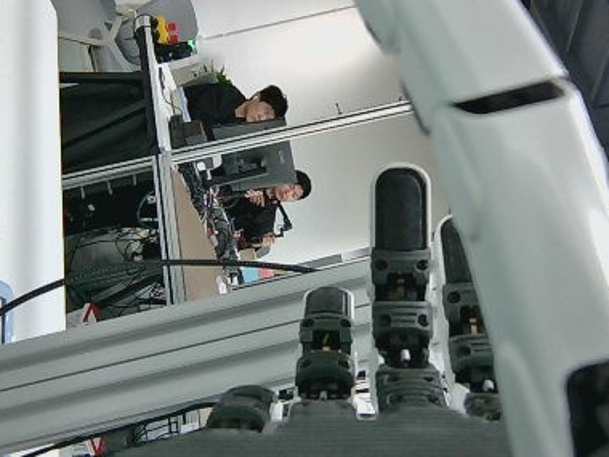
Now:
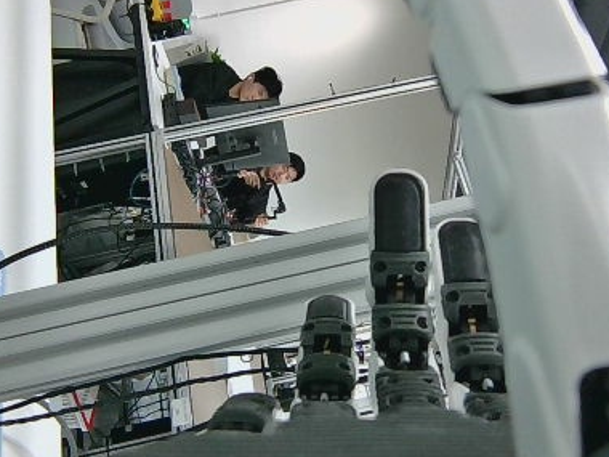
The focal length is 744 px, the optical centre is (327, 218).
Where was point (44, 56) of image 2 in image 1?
[50, 84]
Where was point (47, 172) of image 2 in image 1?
[54, 200]
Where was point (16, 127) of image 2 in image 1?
[24, 157]
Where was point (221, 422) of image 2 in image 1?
on the gripper
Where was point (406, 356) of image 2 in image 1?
moved
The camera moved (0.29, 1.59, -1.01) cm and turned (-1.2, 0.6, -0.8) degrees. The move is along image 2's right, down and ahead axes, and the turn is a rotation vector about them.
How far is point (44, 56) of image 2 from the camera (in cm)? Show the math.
Same point in image 1: (50, 84)
Lens distortion: small
With the camera's turn undone = (50, 84) rotated by (1.2, -0.6, 0.8) degrees = (42, 63)
Shift in y = 63 - 56 = 7 px, too small to triangulate
Depth: about 145.1 cm
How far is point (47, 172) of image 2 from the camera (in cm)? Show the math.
Same point in image 1: (54, 200)
Lens distortion: small
With the camera's turn undone = (54, 200) rotated by (1.2, -0.6, 0.8) degrees = (45, 180)
Shift in y = 180 - 172 = 8 px, too small to triangulate
Depth: about 130.9 cm
